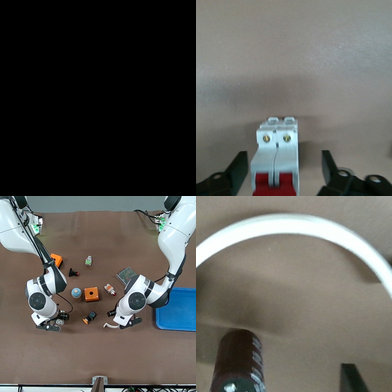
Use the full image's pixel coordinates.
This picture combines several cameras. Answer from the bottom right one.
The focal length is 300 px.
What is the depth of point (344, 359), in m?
0.21
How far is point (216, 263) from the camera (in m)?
0.18
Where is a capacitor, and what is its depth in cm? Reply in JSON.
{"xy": [238, 372], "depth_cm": 15.4}
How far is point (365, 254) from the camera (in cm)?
15.6
